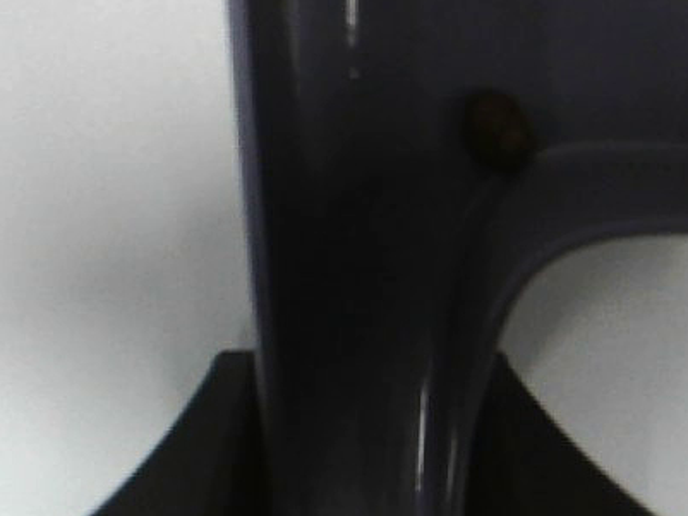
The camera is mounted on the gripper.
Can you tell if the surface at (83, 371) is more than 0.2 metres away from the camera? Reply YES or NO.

NO

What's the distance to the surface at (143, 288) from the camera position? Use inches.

4.7 inches

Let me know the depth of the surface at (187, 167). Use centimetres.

11.2 centimetres

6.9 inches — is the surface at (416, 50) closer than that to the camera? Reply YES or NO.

YES

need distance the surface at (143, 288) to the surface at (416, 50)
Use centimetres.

5.0 centimetres

